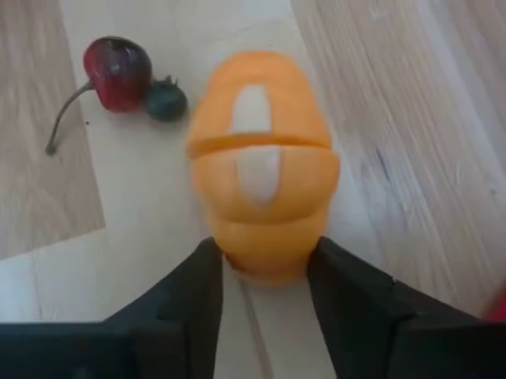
After flipping this image so top swaps with bottom, is the stem seen at x=74, y=99 on the right or left? Answer in JSON. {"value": "left"}
If the gripper traveled in a straight line from the camera to each object, which trip would be longer, the stem seen at x=74, y=99 or the small segmented toy fruit seen at x=263, y=170? Answer in JSON. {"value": "the stem"}
If the stem seen at x=74, y=99 is struck on the side facing away from the small segmented toy fruit seen at x=263, y=170, which way does it get knocked from the camera's view, right or left? Answer in JSON. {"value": "right"}
Suppose the photo is turned upside down. Does the stem seen at x=74, y=99 end up nearer the bottom than the small segmented toy fruit seen at x=263, y=170? Answer in JSON. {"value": "yes"}
In a frame centered on the dark berry seen at x=166, y=101 with image x pointing right, is the x coordinate of the small segmented toy fruit seen at x=263, y=170 negative or positive? Answer in JSON. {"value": "positive"}
